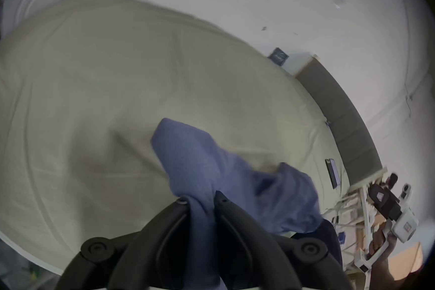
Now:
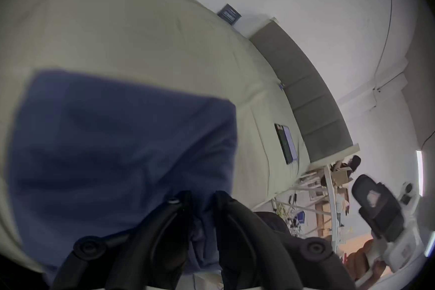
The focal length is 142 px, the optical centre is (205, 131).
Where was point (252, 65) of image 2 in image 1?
[307, 112]
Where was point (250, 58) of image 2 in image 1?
[304, 104]
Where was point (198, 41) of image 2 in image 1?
[281, 107]
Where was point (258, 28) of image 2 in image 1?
[302, 65]
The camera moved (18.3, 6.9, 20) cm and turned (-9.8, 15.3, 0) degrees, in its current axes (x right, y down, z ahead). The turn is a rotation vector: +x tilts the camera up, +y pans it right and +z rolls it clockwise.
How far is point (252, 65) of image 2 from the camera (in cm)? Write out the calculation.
Same point in image 1: (307, 112)
Lens distortion: too large to triangulate
Depth ≈ 61.0 cm
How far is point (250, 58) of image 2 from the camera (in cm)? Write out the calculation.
Same point in image 1: (304, 104)
Lens distortion: too large to triangulate
Depth ≈ 64.9 cm
